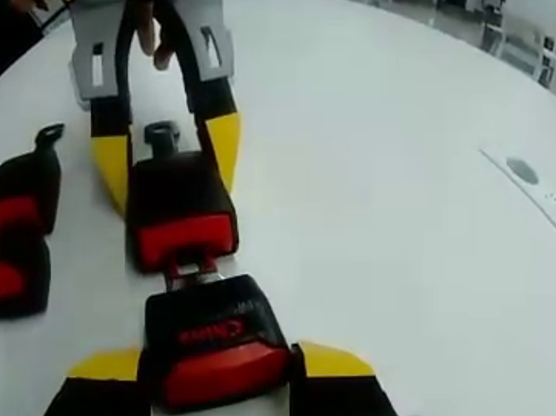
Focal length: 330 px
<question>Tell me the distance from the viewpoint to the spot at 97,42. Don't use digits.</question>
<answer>fifteen centimetres</answer>
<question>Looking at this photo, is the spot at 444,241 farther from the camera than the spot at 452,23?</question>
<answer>no</answer>
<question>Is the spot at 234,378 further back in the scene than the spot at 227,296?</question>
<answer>no</answer>
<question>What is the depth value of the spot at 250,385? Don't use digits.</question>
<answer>ten centimetres</answer>
